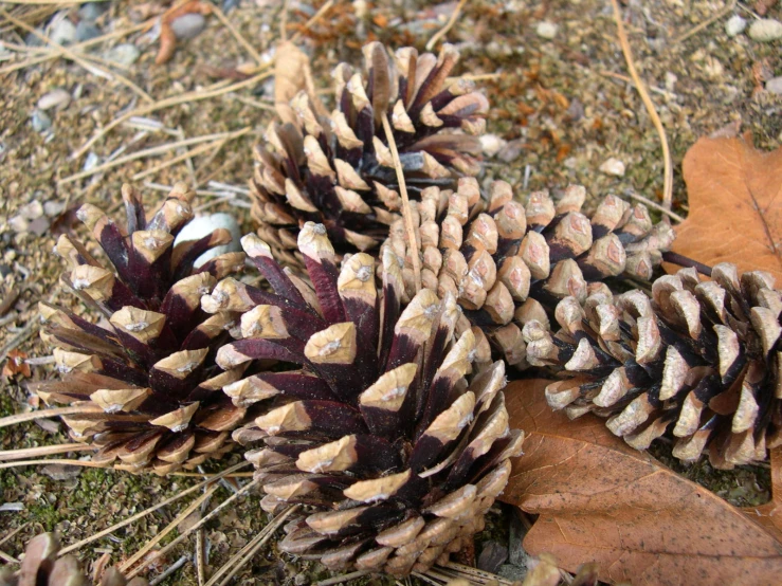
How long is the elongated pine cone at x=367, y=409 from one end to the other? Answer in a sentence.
In real life, the elongated pine cone at x=367, y=409 is about 6.7cm long.

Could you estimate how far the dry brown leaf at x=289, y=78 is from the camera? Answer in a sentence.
The picture puts the dry brown leaf at x=289, y=78 at a depth of 24.8cm.

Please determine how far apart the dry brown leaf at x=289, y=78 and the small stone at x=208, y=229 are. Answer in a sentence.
The 3D distance between the dry brown leaf at x=289, y=78 and the small stone at x=208, y=229 comes to 4.2cm.

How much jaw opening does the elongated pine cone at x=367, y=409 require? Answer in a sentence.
To grasp the elongated pine cone at x=367, y=409, the gripper must open about 4.5cm.

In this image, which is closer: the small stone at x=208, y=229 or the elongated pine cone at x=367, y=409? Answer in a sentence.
Checking the small stone at x=208, y=229 against the elongated pine cone at x=367, y=409, the one with less depth is the elongated pine cone.

